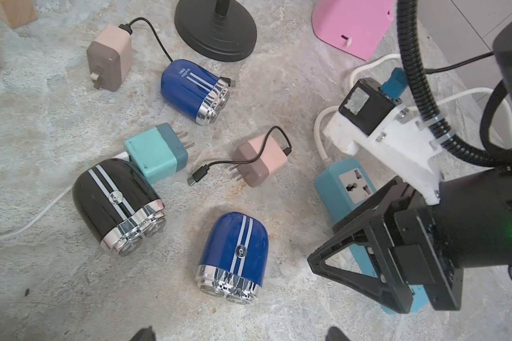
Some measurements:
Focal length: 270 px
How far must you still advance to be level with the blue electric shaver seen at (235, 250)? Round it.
approximately 11cm
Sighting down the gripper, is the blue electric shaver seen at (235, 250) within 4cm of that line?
nope
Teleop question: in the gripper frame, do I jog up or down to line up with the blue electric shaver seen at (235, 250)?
down
